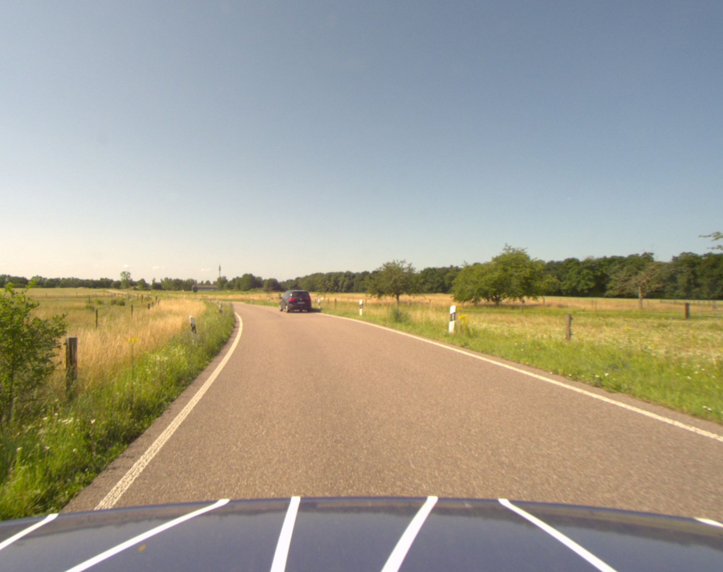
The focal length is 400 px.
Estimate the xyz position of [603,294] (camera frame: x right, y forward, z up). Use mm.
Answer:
(26208, 49908, -1000)

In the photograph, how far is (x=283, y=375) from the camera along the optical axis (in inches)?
305

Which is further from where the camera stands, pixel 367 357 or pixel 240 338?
pixel 240 338

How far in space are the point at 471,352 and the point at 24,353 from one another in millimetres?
8832

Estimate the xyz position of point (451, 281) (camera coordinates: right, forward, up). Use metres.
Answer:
(12.00, 58.66, 0.54)

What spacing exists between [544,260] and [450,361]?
164 feet

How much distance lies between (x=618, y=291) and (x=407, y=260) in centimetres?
2497

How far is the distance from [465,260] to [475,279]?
17.3 feet

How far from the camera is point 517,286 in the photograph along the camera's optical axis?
51040mm

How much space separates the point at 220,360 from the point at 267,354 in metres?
1.29

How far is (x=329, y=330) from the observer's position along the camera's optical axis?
16.0m

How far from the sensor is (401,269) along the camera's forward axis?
200ft

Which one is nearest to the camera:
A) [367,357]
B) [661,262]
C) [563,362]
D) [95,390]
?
[95,390]

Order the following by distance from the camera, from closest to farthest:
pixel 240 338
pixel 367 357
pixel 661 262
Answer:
pixel 367 357
pixel 240 338
pixel 661 262

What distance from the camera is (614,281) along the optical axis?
48945mm

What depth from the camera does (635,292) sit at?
167ft

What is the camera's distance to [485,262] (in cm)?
5434

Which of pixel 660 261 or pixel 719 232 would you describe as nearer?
pixel 719 232

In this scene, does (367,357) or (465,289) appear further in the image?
(465,289)

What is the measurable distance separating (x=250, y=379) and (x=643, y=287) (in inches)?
2007

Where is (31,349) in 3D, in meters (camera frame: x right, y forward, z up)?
(-3.99, 4.32, -0.76)

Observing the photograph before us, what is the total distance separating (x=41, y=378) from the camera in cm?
472

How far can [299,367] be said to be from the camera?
8578mm
